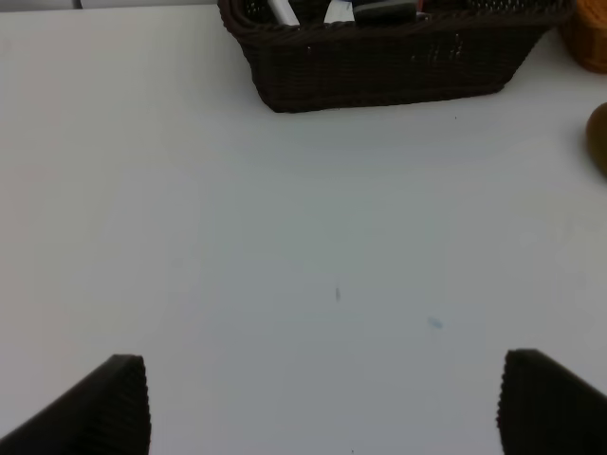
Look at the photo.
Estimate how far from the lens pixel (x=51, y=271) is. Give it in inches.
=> 16.0
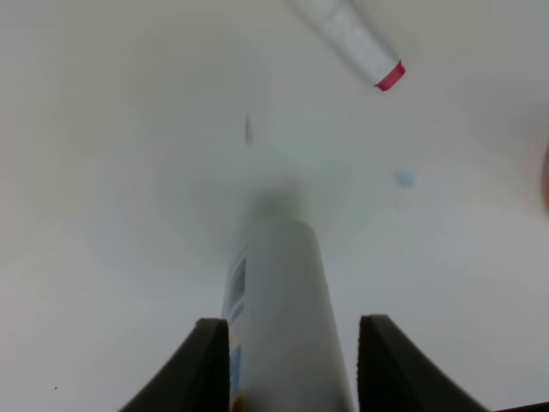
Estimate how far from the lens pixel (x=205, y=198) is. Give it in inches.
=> 8.2
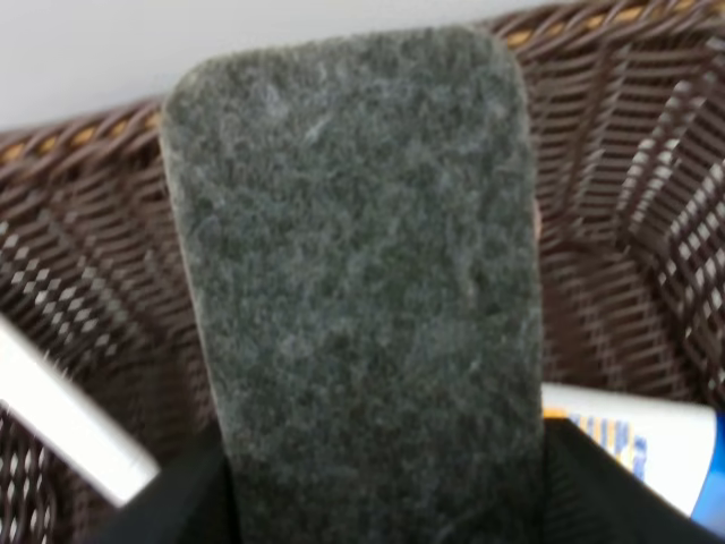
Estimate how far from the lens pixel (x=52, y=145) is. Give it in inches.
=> 8.7
